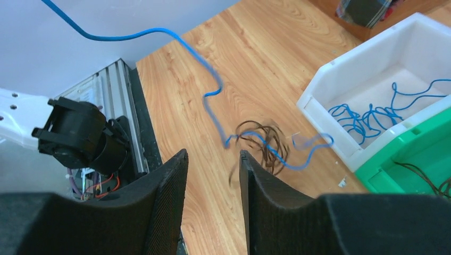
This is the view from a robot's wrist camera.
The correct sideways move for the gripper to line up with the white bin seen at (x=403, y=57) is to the right.
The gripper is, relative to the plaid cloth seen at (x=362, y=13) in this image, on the left.
